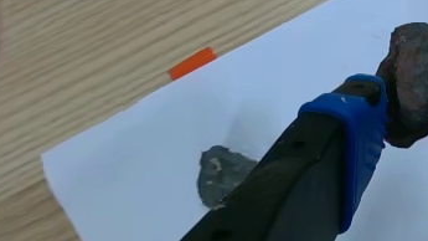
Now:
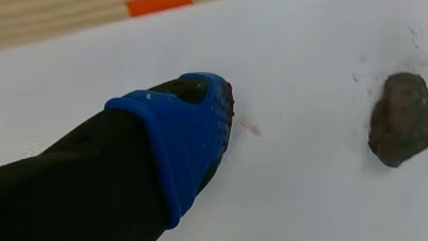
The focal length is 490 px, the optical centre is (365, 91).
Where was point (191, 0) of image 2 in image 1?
[214, 56]
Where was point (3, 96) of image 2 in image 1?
[85, 171]
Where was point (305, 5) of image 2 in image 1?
[301, 35]
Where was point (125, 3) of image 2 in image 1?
[167, 71]
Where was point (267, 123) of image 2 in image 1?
hidden
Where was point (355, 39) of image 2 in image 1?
[346, 50]
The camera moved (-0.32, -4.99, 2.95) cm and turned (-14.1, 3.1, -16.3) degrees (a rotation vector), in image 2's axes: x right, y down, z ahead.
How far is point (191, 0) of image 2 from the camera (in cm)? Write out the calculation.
Match in image 1: (214, 56)
Lens distortion: small
Corrected for the turn = (214, 56) rotated by (14.1, -3.1, 16.3) degrees = (210, -120)
Parallax in y = -120 − 0 = -120 px
Pixels from centre = -120 − 91 = -211 px
Depth = (focal length × move down − pixels from centre × move ahead) / parallax = (490 × (-4.99) − (-211) × 2.95) / (-120) = (-2445.1 − (-622.45)) / (-120) = -1822.65 / (-120) = 15.2 cm
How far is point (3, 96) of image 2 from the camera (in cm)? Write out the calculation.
Match in image 1: (85, 171)
Lens distortion: too large to triangulate
Estimated depth ≈ 15.5 cm
